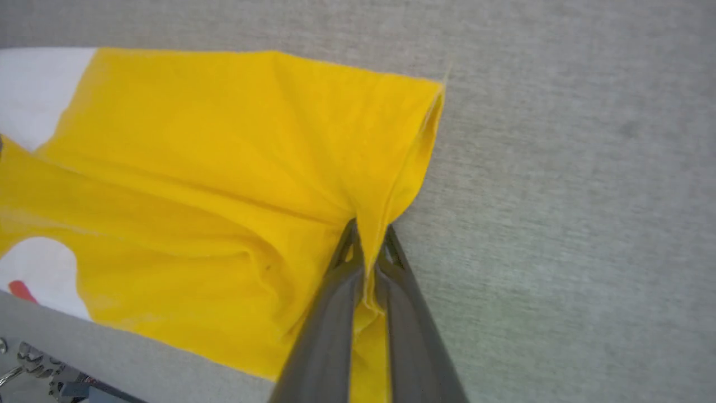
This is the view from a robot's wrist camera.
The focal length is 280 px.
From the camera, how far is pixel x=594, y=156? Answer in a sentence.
It's about 8.5 cm away.
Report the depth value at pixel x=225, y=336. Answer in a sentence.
I'd estimate 11.8 cm.
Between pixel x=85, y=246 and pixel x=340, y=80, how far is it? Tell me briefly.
14.4 cm
